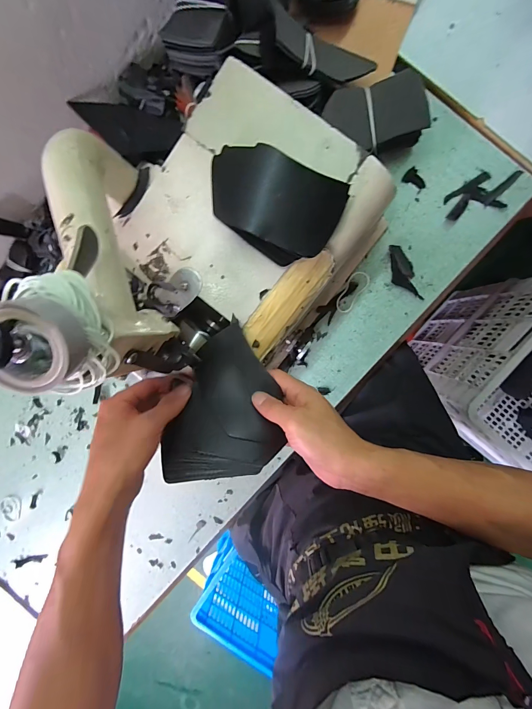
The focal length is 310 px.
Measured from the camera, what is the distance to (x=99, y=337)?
189mm

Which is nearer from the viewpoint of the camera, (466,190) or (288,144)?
(288,144)

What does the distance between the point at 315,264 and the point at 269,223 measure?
0.210 feet

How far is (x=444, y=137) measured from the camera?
0.430m

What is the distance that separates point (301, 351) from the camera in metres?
0.431

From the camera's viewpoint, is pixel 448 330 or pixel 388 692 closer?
pixel 388 692

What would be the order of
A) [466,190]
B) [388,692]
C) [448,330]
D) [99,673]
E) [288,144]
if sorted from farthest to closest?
[448,330], [466,190], [288,144], [99,673], [388,692]

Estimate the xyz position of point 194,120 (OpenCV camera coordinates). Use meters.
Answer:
(-0.077, -0.248, 0.333)

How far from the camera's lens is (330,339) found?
18.87 inches

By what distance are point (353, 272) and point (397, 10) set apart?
340mm

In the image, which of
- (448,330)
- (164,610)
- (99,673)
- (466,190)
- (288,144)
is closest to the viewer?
(99,673)

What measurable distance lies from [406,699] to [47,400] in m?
0.593

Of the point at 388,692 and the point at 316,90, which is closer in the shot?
the point at 388,692

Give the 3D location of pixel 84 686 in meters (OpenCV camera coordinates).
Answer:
(-0.140, 0.255, 0.241)

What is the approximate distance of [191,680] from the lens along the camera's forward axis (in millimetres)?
1326

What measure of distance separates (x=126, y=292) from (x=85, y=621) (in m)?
0.265

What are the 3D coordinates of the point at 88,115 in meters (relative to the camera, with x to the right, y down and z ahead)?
(-0.240, -0.324, 0.425)

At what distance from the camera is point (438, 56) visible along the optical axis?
421 millimetres

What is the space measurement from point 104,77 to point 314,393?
19.77 inches

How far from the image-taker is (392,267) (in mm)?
456

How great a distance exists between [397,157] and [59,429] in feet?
2.236

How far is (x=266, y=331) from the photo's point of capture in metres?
0.349

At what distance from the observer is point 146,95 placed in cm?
43.6
